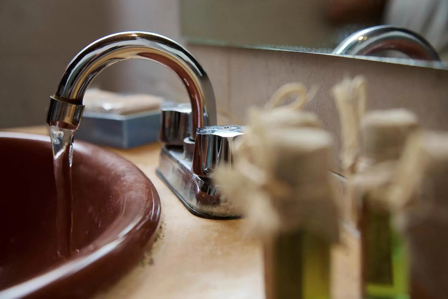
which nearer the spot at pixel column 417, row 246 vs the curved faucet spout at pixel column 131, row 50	spot at pixel column 417, row 246
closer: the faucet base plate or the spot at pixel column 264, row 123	spot at pixel column 264, row 123
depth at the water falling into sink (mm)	511
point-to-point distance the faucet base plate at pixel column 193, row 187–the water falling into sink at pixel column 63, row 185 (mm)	110
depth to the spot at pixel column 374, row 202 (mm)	333
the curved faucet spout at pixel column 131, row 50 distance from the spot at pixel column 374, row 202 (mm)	252
